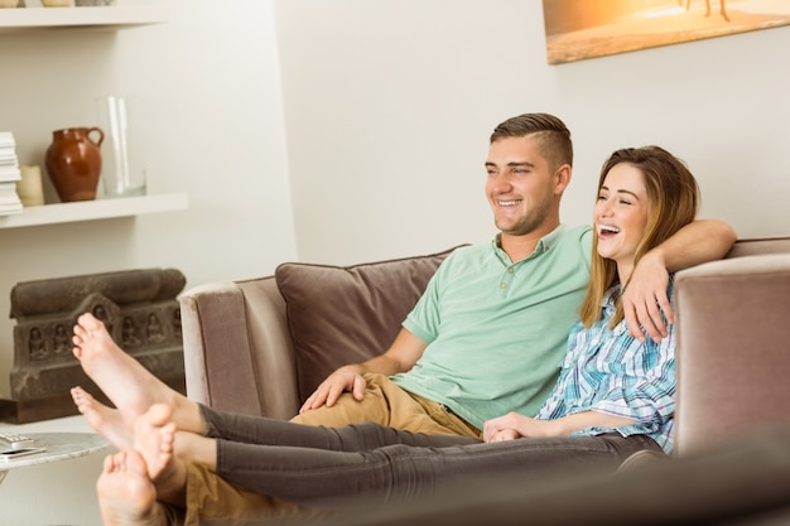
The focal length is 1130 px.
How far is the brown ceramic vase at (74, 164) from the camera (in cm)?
377.0
